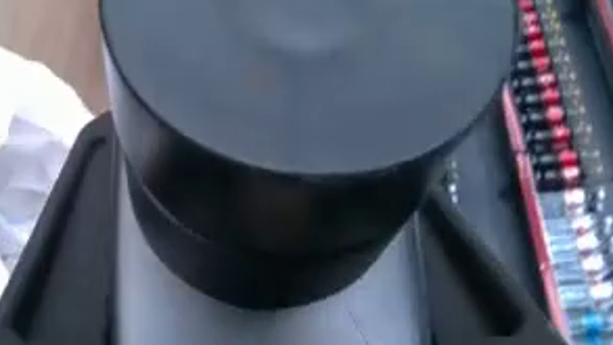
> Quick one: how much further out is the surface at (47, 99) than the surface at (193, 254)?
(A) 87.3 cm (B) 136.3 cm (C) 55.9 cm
(C)
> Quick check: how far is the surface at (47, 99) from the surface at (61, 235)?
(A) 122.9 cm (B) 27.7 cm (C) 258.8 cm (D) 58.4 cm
(D)
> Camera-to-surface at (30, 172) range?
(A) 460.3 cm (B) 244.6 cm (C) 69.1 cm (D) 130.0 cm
(C)
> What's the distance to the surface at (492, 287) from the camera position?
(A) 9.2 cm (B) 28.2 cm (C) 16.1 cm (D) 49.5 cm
(A)
